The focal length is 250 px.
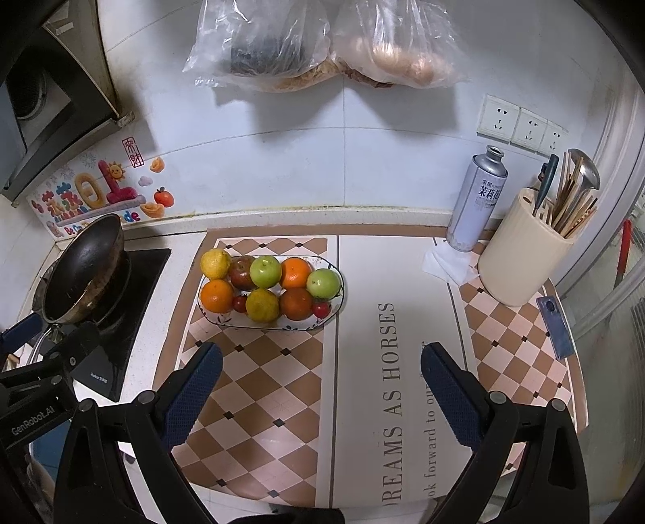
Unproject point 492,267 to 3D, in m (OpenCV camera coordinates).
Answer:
(0.343, -0.012, 0.414)

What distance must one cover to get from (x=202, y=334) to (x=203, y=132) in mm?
391

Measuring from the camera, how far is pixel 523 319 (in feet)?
1.270

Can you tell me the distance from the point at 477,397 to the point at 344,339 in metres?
0.345

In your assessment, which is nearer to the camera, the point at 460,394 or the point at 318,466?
the point at 460,394

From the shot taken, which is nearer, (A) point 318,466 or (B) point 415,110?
(A) point 318,466

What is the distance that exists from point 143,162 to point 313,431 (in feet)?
2.108

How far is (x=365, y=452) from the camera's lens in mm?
289

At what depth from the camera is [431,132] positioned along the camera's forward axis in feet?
1.241

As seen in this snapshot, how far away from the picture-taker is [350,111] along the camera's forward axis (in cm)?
36.6

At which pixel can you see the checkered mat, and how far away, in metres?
(258,386), 0.361 metres

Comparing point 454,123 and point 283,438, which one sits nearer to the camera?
point 283,438

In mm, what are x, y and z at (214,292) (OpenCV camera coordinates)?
(-185, 33, 406)

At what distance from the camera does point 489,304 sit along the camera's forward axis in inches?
16.52

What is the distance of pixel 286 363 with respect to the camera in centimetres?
38.4

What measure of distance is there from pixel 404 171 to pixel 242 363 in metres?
0.476

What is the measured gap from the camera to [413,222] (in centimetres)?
55.3

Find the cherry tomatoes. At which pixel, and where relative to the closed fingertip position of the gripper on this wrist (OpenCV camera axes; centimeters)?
(321, 308), offset (0.1, 2.0, 27.0)

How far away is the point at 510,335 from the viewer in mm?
373
